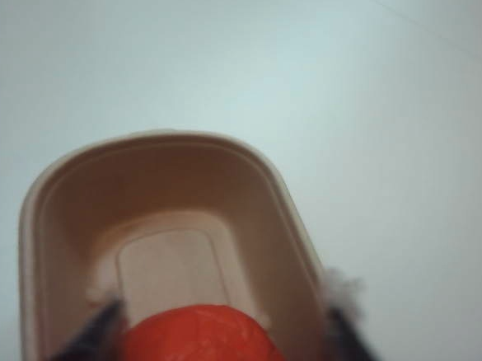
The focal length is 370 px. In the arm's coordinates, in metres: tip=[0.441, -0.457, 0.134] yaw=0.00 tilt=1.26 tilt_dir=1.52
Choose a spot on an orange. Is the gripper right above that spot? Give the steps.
Orange: pixel (197, 337)
Where the gripper would land: (212, 344)
Offset right in the image ≈ -0.005 m
Offset up in the image ≈ 0.002 m
Image right, in the arm's axes = (cos(yaw), sin(yaw)) = (cos(0.00), sin(0.00)) = (1.000, 0.000)
Image up, in the arm's axes = (-sin(yaw), cos(yaw)) = (0.000, 1.000)
Move = offset right × image right + offset up × image up = -0.005 × (1.000, 0.000) + 0.002 × (0.000, 1.000) = (-0.005, 0.002) m
New position = tip + move = (0.441, -0.457) + (-0.005, 0.002) = (0.436, -0.455) m
Distance to move = √((-0.005)² + 0.002²) = 0.005 m
Lined up (within 0.02 m)? 0.005 < 0.02, so yes
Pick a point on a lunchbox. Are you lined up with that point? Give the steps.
Lunchbox: pixel (161, 140)
Where the gripper would land: (212, 344)
Offset right in the image ≈ -0.035 m
Offset up in the image ≈ 0.100 m
Image right, in the arm's axes = (cos(yaw), sin(yaw)) = (cos(0.00), sin(0.00)) = (1.000, 0.000)
Image up, in the arm's axes = (-sin(yaw), cos(yaw)) = (0.000, 1.000)
Move = offset right × image right + offset up × image up = -0.035 × (1.000, 0.000) + 0.100 × (0.000, 1.000) = (-0.035, 0.100) m
New position = tip + move = (0.441, -0.457) + (-0.035, 0.100) = (0.406, -0.357) m
Distance to move = √((-0.035)² + 0.100²) = 0.106 m
Lined up (within 0.02 m)? 0.106 ≥ 0.02, so no
